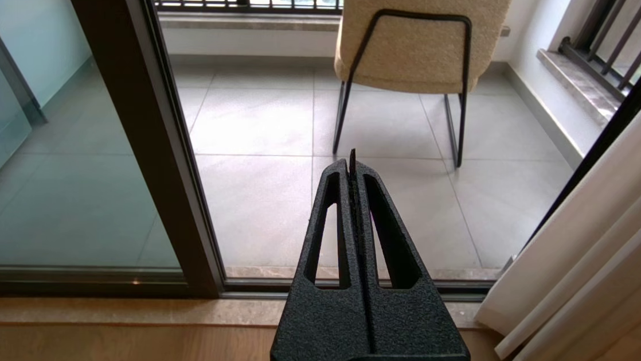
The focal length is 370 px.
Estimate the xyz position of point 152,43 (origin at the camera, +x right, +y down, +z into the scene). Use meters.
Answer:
(-0.293, -0.238, 0.653)

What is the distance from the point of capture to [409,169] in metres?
1.711

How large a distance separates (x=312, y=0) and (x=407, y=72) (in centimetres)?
112.8

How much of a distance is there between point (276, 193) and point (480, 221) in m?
0.834

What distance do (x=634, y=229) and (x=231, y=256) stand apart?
1.121 m

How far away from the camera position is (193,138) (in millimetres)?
1819

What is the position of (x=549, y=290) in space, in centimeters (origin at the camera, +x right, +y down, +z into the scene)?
(52.1, 25.1, 83.7)

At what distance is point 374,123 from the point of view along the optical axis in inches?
78.18

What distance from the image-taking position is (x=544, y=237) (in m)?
0.793

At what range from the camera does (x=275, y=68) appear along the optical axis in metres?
2.417

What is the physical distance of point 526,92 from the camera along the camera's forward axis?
214.6cm

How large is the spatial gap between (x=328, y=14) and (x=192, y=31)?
0.812 meters

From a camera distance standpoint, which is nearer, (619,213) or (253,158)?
(619,213)

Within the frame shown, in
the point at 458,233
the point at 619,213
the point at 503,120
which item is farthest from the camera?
the point at 503,120

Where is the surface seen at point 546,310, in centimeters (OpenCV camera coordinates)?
(50.5, 29.0, 81.8)

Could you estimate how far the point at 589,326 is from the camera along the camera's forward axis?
2.413 ft

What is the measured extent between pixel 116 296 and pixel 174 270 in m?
0.224

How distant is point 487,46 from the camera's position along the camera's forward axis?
1345 millimetres

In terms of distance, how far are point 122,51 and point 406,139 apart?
1483 millimetres

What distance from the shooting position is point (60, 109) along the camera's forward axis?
69.6 cm

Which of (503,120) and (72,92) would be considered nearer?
(72,92)

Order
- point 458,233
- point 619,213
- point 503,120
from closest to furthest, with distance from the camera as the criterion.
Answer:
1. point 619,213
2. point 458,233
3. point 503,120

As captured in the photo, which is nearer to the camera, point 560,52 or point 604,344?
point 604,344
